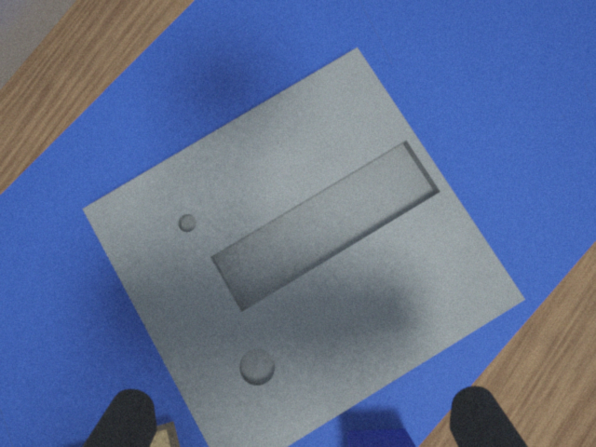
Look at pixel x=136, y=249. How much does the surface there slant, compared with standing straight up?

~90°

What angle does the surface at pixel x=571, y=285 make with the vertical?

~90°

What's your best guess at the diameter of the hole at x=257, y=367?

~0.7 inches

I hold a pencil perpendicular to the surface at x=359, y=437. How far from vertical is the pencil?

~90°

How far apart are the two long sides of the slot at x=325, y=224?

~1.2 inches

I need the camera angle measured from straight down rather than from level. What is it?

~7°

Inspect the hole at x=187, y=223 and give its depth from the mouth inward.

~0.2 inches

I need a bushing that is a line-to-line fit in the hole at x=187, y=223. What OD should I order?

~0.4 inches

